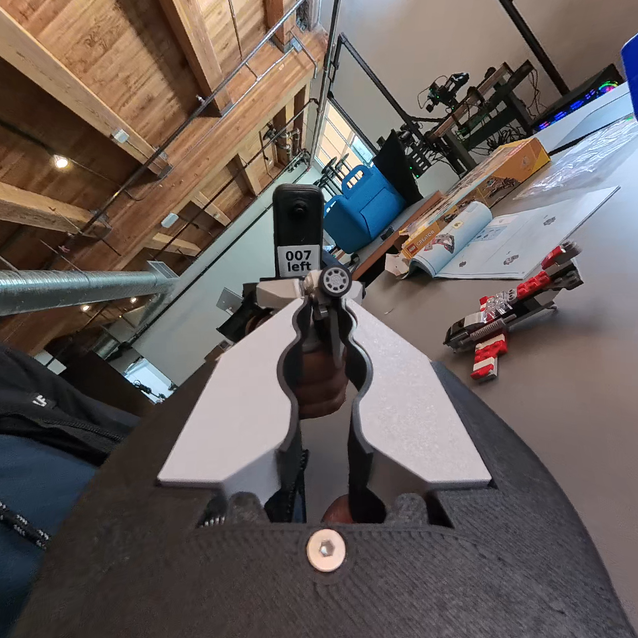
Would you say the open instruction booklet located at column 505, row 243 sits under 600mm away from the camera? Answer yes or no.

Yes.

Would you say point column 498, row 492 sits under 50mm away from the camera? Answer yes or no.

No.

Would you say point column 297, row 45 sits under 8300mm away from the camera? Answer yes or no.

Yes.

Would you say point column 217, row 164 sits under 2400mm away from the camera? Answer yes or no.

No.

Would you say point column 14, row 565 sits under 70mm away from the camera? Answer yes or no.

No.

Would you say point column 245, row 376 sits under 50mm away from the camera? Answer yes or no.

No.

